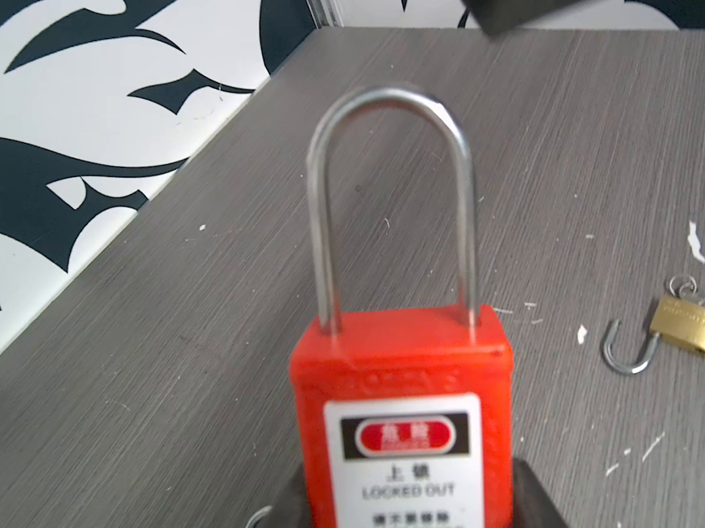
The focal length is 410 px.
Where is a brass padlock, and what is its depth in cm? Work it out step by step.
Location: (686, 324)
Edges: (677, 345), (694, 303)
Size in pixels = √((694 − 677)² + (345 − 303)²) = 45 px
Actual size ≈ 2.9 cm
Distance = focal length × actual size ÷ size in pixels = 410 × 2.9 ÷ 45 = 26.4 cm
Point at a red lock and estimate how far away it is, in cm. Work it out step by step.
Location: (401, 378)
Edges: (301, 338), (502, 328)
Size in pixels = √((502 − 301)² + (338 − 328)²) = 201 px
Actual size ≈ 3.8 cm
Distance = focal length × actual size ÷ size in pixels = 410 × 3.8 ÷ 201 = 7.8 cm
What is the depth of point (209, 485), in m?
0.283
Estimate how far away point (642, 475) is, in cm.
23.1
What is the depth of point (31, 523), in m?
0.297
